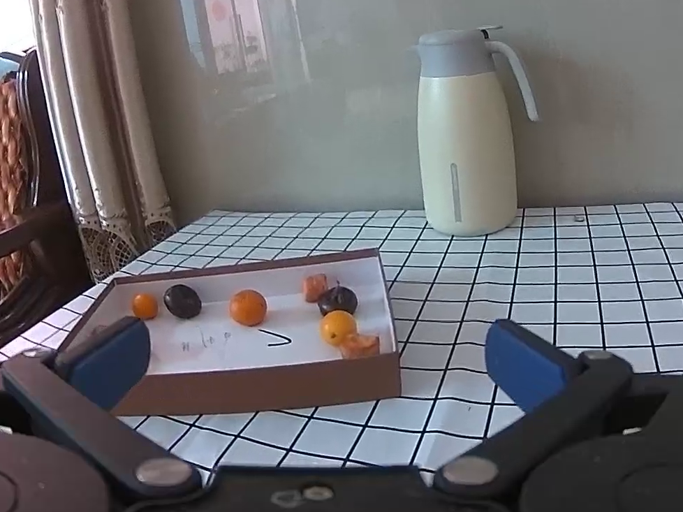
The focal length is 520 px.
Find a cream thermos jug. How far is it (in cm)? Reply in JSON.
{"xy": [465, 140], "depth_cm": 64.1}
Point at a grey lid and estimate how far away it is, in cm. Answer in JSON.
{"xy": [457, 52], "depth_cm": 61.9}
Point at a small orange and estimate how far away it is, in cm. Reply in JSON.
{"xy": [248, 304], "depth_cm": 54.7}
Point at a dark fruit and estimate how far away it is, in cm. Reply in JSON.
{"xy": [182, 300], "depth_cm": 57.9}
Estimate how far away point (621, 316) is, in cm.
44.6
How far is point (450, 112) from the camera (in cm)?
64.0
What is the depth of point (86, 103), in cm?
86.9
